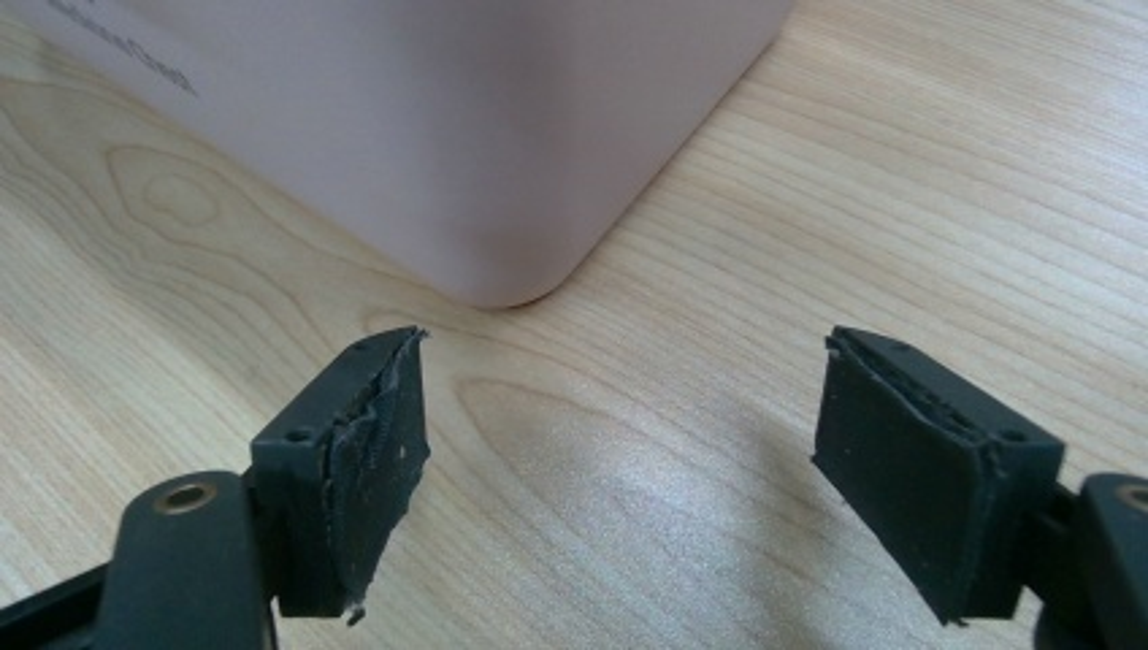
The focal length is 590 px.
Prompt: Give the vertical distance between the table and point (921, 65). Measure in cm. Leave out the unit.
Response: 0.0

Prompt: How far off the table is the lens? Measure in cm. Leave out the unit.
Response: 11.5

